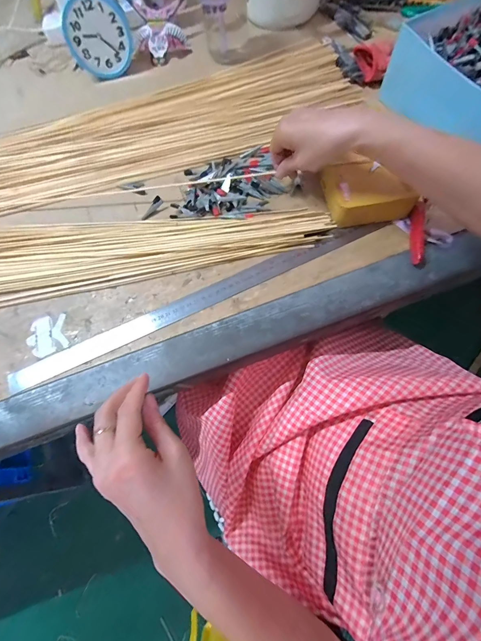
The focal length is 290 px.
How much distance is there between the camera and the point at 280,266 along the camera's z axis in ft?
1.308

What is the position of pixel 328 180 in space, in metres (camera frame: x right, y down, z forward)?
(0.119, -0.190, 0.402)

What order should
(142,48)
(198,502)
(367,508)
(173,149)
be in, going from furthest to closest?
(142,48), (173,149), (367,508), (198,502)

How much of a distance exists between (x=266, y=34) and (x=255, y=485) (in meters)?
0.824

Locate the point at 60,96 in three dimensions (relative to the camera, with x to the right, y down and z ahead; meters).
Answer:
(-0.376, -0.468, 0.611)

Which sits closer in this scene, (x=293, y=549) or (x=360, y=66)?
(x=293, y=549)

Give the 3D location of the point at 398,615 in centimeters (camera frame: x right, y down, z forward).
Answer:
(10.8, 20.2, 20.1)

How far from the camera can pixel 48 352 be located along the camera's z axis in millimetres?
370

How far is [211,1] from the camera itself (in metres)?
0.497

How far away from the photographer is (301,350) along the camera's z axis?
0.442 meters

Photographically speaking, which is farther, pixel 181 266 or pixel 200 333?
pixel 181 266

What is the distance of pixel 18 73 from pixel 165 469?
2.864ft

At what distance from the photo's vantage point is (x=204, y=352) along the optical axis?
353 mm

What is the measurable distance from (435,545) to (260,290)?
286 millimetres

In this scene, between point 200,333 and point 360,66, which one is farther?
point 360,66

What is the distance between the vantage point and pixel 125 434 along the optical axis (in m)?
0.220

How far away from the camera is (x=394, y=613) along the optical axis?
0.204 m

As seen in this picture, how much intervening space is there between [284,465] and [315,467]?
0.040 metres

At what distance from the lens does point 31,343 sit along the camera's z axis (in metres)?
0.376

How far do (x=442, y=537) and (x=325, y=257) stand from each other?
308mm

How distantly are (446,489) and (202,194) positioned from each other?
436mm

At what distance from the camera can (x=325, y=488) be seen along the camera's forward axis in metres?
0.336

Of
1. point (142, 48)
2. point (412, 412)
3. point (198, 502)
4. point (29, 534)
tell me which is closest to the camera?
point (198, 502)
